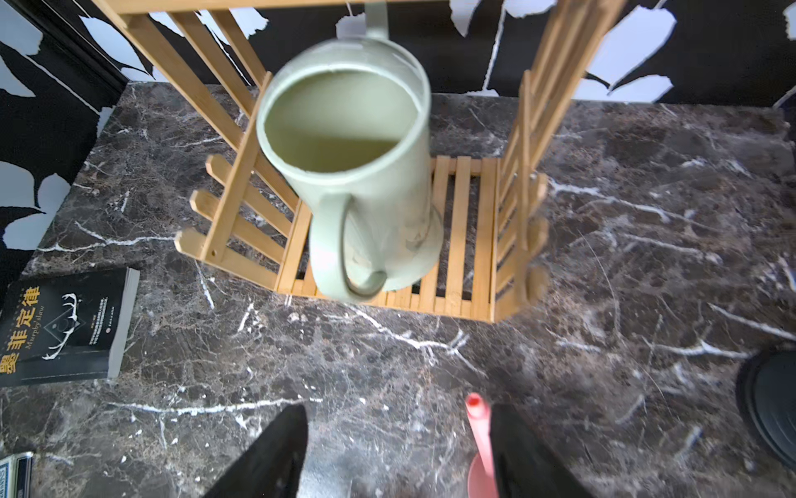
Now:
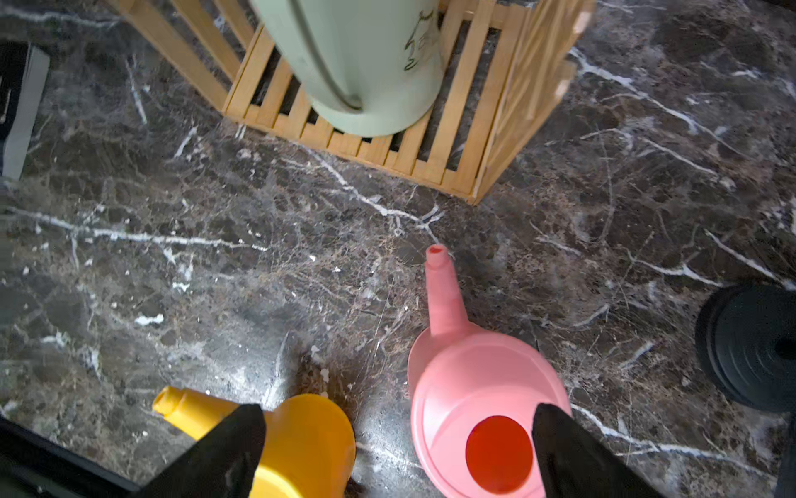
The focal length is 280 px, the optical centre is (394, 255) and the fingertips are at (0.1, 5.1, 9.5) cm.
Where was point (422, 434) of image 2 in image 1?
out of view
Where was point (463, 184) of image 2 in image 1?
[480, 310]
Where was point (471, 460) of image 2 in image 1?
out of view
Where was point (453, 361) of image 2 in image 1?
out of view
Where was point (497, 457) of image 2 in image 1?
out of view
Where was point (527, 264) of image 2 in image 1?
[554, 369]
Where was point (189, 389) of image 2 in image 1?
out of view
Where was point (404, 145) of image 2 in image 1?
[423, 286]
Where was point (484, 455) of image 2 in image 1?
out of view
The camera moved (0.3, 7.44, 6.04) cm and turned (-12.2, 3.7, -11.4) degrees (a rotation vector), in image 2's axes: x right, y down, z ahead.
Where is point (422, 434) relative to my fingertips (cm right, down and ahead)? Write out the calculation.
Same point in image 1: out of view, so can't triangulate
Estimated depth ≈ 16.7 cm
Right of the camera ≈ 1.7 cm
Down from the camera ≈ 9.9 cm
Offset = (right, down, depth) - fingertips = (1.7, 9.9, 16.7) - (0.1, 5.1, 9.5) = (1.6, 4.8, 7.2) cm
Would closing now pinch that exact spot? no
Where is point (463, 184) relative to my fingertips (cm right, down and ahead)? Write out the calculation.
Same point in image 1: (480, 310)
Lens distortion: small, but non-square pixels can throw off triangulation
Estimated depth ≈ 28.4 cm
Right of the camera ≈ 7.1 cm
Down from the camera ≈ -6.8 cm
Offset = (right, down, depth) - fingertips = (7.1, -6.8, 28.4) - (0.1, 5.1, 9.5) = (7.0, -11.9, 18.9) cm
Would closing now pinch that exact spot? no
